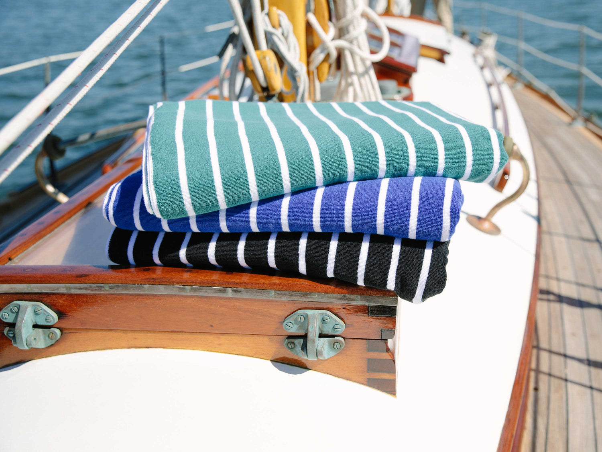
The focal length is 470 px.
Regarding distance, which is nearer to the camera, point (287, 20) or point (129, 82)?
point (287, 20)

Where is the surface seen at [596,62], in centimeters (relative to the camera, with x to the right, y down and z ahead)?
(367, -203, 582)

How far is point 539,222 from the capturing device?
1.25m

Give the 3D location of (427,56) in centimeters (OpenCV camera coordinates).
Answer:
(54, -72, 200)

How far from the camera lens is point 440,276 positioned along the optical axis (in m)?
0.61

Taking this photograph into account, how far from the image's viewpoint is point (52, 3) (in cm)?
954

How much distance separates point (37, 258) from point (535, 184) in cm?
137

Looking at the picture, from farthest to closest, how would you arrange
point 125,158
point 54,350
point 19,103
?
point 19,103 > point 125,158 > point 54,350

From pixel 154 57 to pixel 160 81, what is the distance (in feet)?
2.92

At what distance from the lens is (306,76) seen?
1167 mm

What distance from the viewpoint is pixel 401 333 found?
2.64 feet

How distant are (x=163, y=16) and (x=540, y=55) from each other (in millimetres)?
7700

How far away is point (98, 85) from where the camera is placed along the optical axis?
5109mm

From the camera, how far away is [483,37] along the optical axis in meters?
2.68

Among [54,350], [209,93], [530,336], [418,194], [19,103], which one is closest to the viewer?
[418,194]

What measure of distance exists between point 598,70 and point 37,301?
6571mm

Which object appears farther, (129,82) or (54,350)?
(129,82)

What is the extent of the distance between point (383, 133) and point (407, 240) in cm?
15

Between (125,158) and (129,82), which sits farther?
(129,82)

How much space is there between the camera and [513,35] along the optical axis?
24.0 feet

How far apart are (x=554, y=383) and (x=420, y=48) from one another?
141 centimetres

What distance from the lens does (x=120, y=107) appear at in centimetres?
502

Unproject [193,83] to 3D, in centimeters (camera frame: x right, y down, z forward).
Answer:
(-129, -171, 564)
